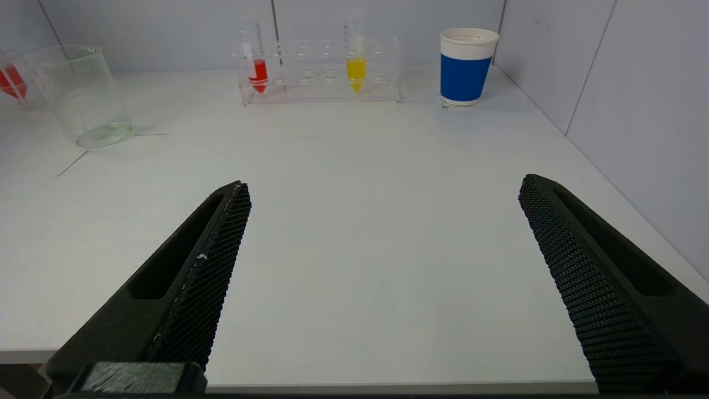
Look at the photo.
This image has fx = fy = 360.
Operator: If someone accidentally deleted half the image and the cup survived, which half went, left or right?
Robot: left
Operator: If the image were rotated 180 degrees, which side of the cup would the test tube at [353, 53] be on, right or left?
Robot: right
